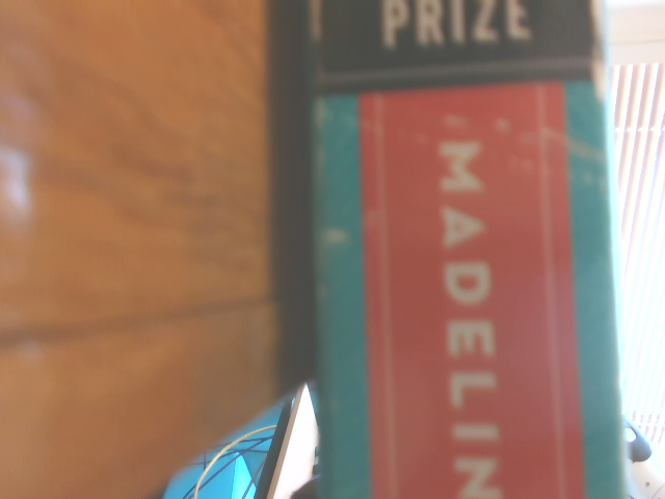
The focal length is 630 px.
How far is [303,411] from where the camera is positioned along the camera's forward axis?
4.023 ft

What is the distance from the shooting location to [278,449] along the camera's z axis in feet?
3.766

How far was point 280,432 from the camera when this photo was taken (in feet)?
3.879

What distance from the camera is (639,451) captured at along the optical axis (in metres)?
1.321

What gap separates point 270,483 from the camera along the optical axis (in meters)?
1.097

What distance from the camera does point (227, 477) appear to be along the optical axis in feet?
6.090
